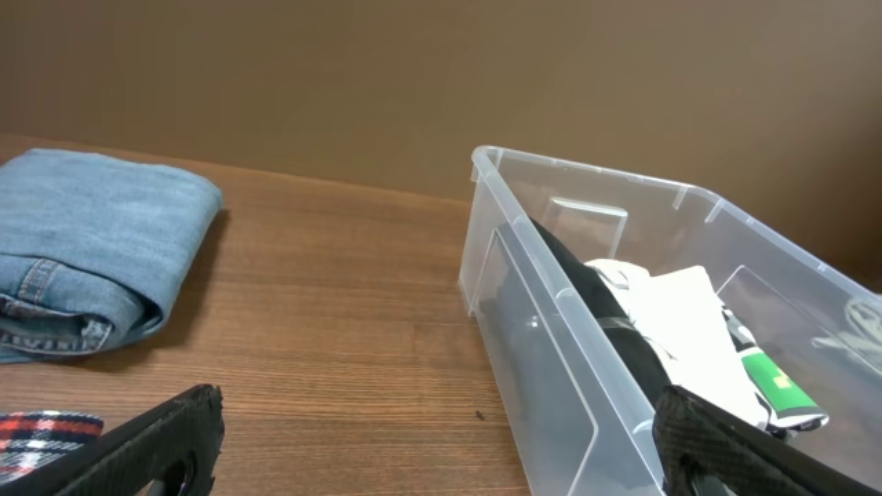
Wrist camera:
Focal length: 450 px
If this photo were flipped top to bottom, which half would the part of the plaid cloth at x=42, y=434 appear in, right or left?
Left.

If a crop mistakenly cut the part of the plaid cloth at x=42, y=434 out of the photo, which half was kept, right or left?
Right.

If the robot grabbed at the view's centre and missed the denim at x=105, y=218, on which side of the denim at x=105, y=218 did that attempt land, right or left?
Right.

